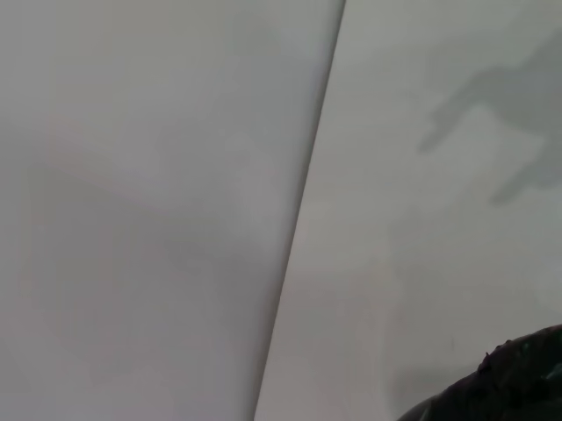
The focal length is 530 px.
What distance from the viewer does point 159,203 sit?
33.5 centimetres

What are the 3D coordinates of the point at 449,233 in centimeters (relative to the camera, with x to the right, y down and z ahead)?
(12.2, 1.5, 37.8)

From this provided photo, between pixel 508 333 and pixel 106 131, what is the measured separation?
0.873 feet

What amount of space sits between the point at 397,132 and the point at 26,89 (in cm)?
28.5

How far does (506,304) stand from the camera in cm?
33.5

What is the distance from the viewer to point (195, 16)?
1.171 feet

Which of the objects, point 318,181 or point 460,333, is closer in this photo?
point 460,333

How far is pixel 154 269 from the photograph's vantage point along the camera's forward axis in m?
0.334

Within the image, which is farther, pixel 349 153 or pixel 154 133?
pixel 349 153

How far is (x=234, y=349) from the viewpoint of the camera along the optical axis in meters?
0.399

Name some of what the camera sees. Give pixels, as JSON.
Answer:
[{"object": "teapot", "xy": [518, 386]}]

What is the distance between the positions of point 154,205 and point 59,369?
0.350 ft

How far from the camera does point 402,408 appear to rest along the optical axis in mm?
346

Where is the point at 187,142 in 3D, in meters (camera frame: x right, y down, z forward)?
(-0.058, -0.047, 0.354)

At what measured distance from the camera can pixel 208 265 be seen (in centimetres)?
37.3

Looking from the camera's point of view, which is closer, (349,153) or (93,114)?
(93,114)

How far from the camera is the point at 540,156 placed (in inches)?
14.29

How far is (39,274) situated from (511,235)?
28.4cm
